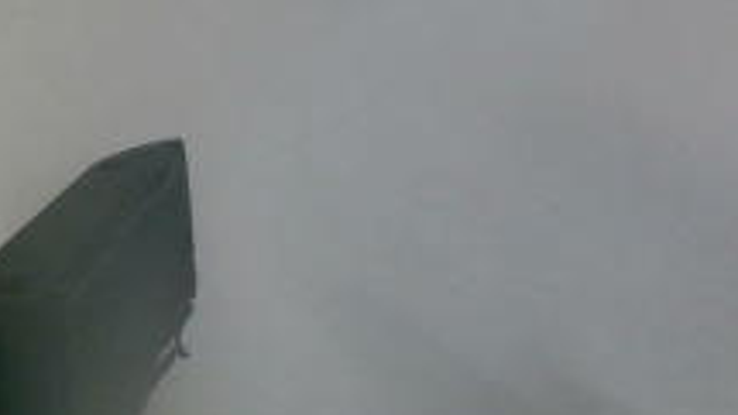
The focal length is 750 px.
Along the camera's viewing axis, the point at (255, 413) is 14.3 cm out.
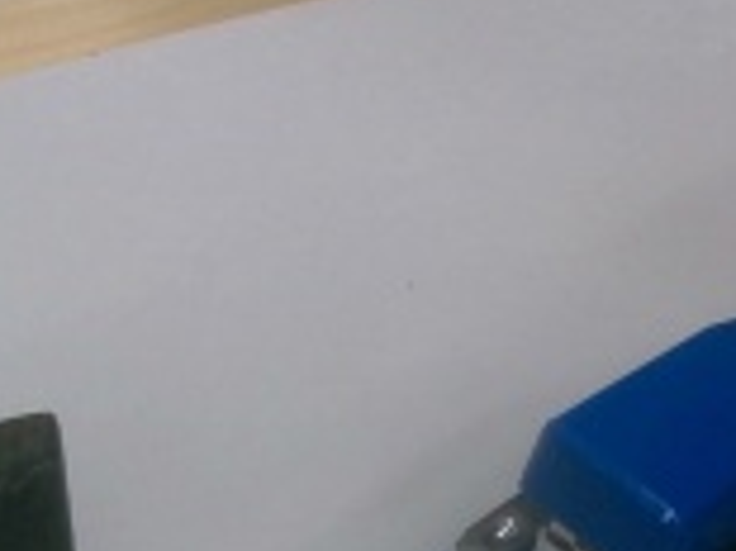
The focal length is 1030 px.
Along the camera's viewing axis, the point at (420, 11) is 37.8 cm out.
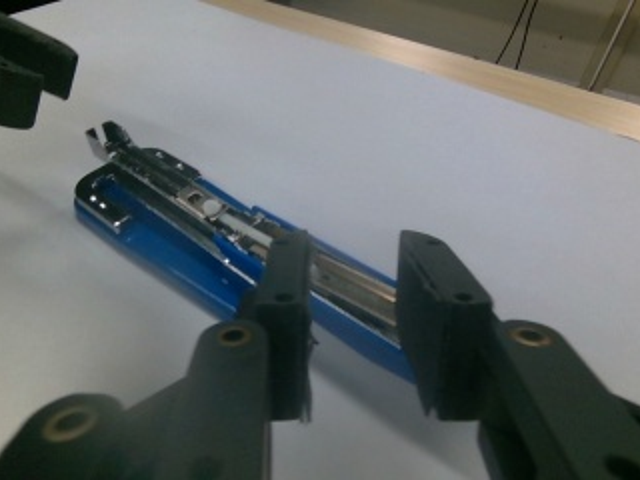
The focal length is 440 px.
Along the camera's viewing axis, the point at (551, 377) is 5.9 cm out.
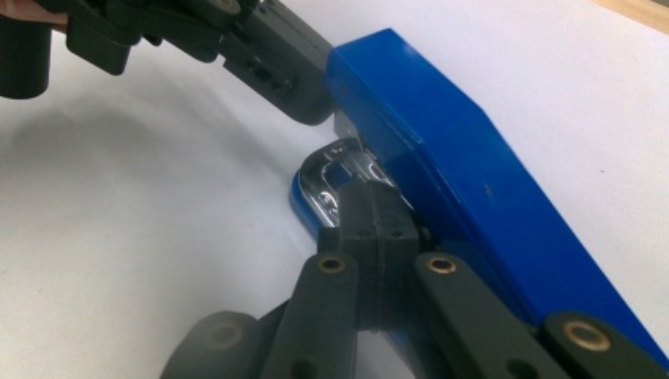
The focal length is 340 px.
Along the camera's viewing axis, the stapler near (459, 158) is 8.2 cm out.
